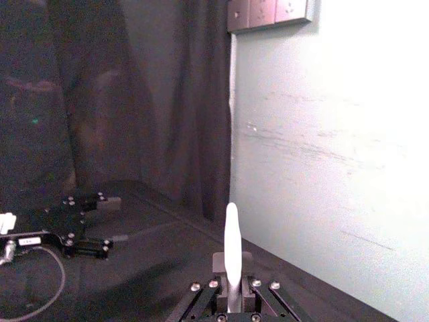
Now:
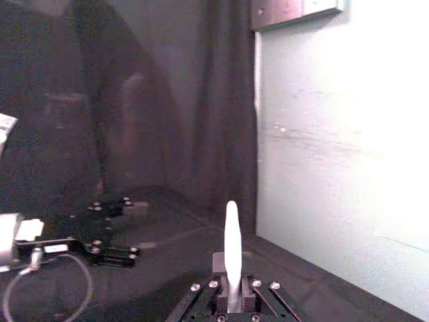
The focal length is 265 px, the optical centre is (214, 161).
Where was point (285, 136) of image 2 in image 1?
[256, 135]
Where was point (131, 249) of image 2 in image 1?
[104, 241]
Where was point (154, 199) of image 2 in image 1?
[127, 193]
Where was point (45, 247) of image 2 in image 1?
[19, 240]
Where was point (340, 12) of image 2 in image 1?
[310, 22]
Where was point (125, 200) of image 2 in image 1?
[99, 196]
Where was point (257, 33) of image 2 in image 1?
[233, 35]
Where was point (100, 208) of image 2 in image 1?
[74, 202]
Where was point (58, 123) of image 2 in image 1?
[29, 114]
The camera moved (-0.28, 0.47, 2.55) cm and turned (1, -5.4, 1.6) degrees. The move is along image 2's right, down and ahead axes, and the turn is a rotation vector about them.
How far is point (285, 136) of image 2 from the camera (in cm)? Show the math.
Same point in image 1: (256, 135)
Lens distortion: small
With the camera's turn undone = (256, 135) rotated by (-1, 5.4, -1.6) degrees = (281, 138)
Disparity in x = 281 − 285 = -4 px, too small to triangulate
Depth by eye ≈ 82.6 cm
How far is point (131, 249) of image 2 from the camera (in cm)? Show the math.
Same point in image 1: (104, 241)
Lens distortion: small
With the camera's turn undone = (104, 241) rotated by (-1, 5.4, -1.6) degrees = (134, 246)
Disparity in x = 134 − 131 = 3 px, too small to triangulate
Depth by eye ≈ 31.9 cm
